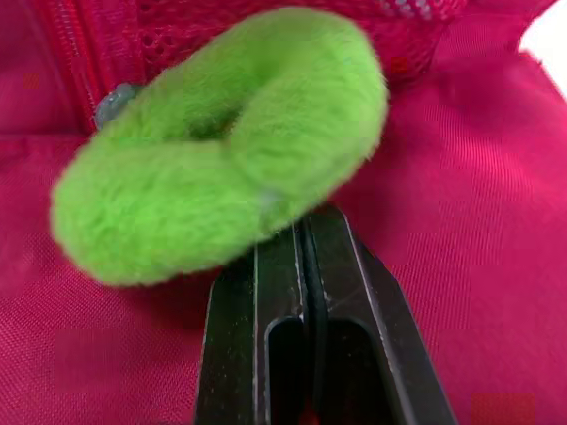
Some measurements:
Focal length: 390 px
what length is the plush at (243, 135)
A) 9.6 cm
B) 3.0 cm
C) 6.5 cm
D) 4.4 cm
C)
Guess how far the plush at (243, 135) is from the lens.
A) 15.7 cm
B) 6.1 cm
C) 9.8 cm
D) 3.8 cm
B)
